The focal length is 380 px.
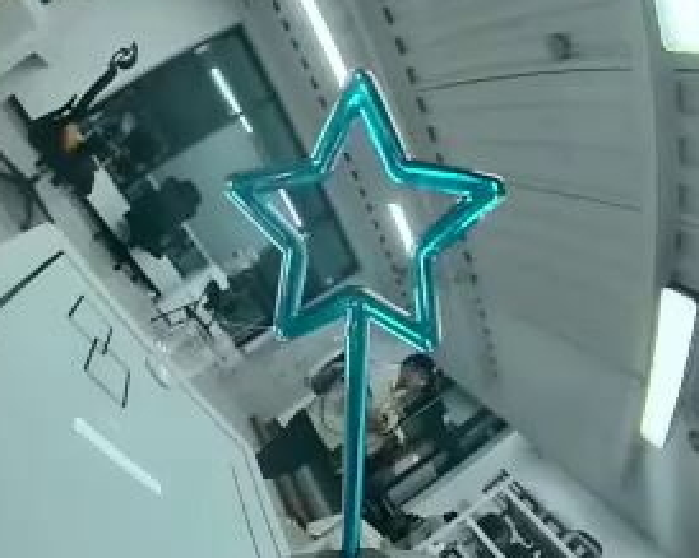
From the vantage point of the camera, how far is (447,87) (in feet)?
9.10

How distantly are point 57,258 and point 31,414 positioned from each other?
0.32 meters

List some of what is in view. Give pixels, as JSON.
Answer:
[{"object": "star stick", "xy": [355, 414]}]

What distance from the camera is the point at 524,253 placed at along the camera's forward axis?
3013 millimetres

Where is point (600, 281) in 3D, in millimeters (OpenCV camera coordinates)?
(1688, -44, 2396)

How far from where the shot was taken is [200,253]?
4942 millimetres

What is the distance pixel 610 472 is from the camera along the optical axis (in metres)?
3.07

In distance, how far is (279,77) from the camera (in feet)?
15.26

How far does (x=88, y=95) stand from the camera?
218.9cm

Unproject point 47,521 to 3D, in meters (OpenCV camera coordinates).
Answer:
(-0.199, 0.147, 0.179)

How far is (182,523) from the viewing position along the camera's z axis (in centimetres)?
32.7

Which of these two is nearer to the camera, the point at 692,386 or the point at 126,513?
the point at 126,513

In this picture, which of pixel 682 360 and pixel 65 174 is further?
pixel 65 174

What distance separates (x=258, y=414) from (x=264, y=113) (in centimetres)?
403.0

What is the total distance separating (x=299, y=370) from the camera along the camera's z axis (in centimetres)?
525.5

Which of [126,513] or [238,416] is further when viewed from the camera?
[238,416]

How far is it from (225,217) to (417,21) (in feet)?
10.83

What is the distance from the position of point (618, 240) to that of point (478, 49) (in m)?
1.45
